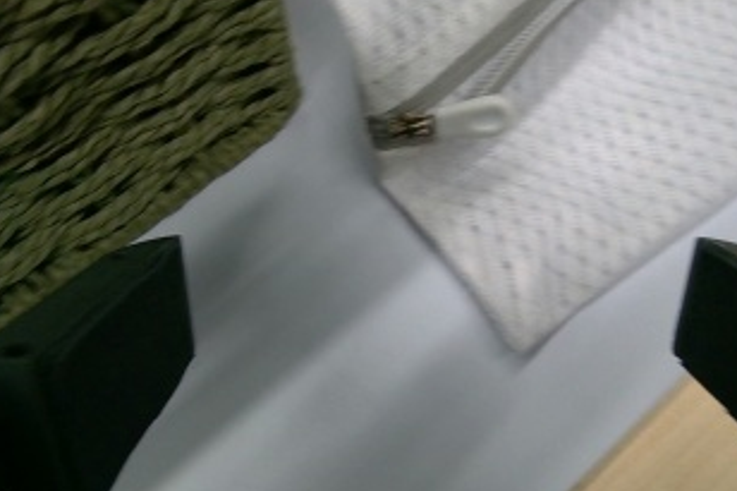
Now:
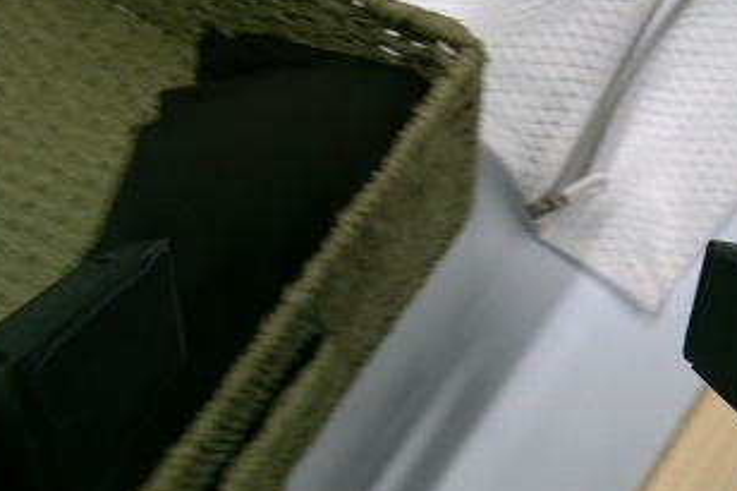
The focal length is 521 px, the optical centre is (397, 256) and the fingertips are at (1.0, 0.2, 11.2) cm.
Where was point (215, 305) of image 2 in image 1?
out of view
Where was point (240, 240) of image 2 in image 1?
out of view
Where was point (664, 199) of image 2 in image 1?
[594, 177]
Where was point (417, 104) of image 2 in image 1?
out of view
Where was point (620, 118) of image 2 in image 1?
[562, 38]
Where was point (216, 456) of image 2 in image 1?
out of view
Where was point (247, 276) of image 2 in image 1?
out of view
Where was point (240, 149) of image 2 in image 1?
out of view
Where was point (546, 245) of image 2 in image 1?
[391, 199]
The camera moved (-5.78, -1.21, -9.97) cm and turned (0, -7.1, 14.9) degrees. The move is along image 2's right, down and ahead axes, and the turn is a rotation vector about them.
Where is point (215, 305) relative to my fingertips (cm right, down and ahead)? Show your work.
Match in image 1: out of view, so can't triangulate
Depth by eye ≈ 15.9 cm
Right of the camera = (x - centre x) * depth / focal length = (215 - 397) * 15.9 / 521 = -5.6 cm
Down from the camera = (y - centre y) * depth / focal length = (305 - 256) * 15.9 / 521 = 1.5 cm
From the fingertips = (right, down, depth) - fingertips = (-5.6, 1.5, 15.9) - (1.0, 0.2, 11.2) = (-6.6, 1.3, 4.7) cm
Is that point where the fingertips would close? no
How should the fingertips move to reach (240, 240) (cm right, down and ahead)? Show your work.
Match in image 1: out of view, so can't triangulate
Depth by eye ≈ 16.1 cm
Right of the camera = (x - centre x) * depth / focal length = (240 - 397) * 16.1 / 521 = -4.9 cm
Down from the camera = (y - centre y) * depth / focal length = (240 - 256) * 16.1 / 521 = -0.5 cm
From the fingertips = (right, down, depth) - fingertips = (-4.9, -0.5, 16.1) - (1.0, 0.2, 11.2) = (-5.9, -0.7, 4.9) cm
Is that point where the fingertips would close? no
